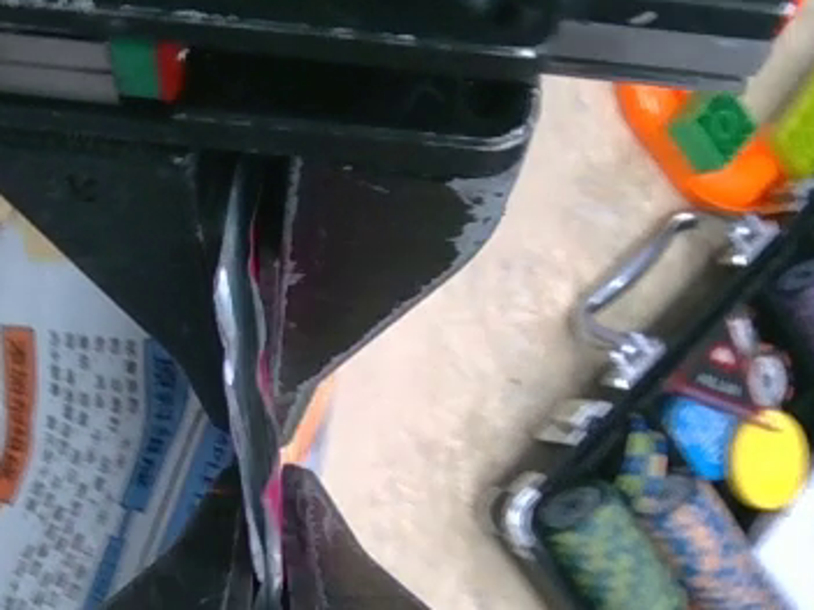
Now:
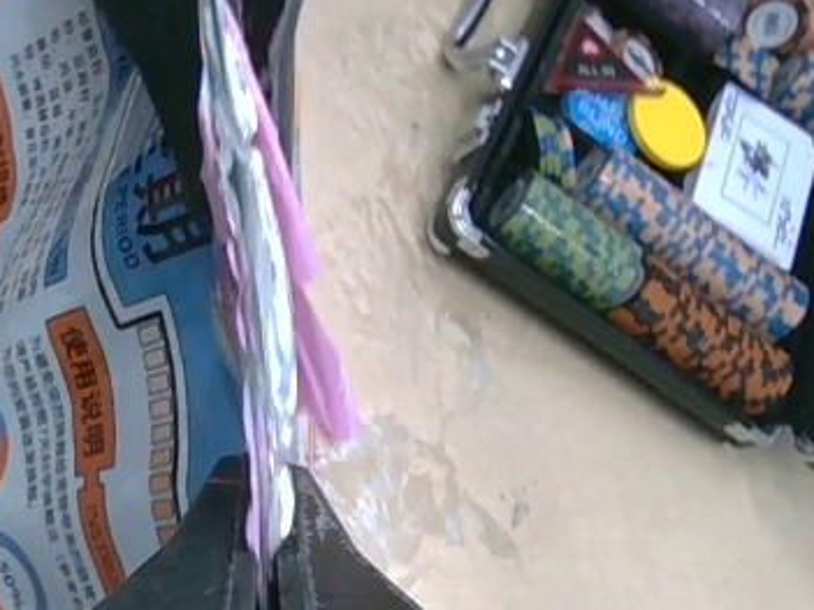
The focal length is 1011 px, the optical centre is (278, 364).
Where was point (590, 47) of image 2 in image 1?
[723, 355]
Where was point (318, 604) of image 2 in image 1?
on the gripper
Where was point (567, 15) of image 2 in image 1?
[715, 324]
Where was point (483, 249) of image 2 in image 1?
[528, 552]
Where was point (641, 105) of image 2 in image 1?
[749, 432]
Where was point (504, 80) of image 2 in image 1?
[622, 378]
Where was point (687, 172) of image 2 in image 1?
[766, 515]
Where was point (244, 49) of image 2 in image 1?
moved
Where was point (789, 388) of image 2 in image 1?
out of view
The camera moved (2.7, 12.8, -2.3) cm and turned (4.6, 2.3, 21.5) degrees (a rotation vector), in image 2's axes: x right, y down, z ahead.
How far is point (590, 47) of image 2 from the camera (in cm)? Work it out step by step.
Same point in image 1: (723, 355)
Lens distortion: small
Without the rotation = (723, 355) rotated by (-4.6, -2.3, -21.5) degrees = (656, 282)
Shift in y = 282 - 47 = 235 px
Pixels from centre = 282 - 364 = -82 px
Depth = (focal length * move down - pixels from centre * move ahead) / shift = (1011 * 12.8 - (-82) * (-2.3)) / 235 = (12940.8 - 188.6) / 235 = 12752.2 / 235 = 54.3 cm
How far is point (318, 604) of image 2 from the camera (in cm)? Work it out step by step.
Same point in image 1: it moves with the camera, so can't triangulate
Depth by eye ≈ 9.2 cm
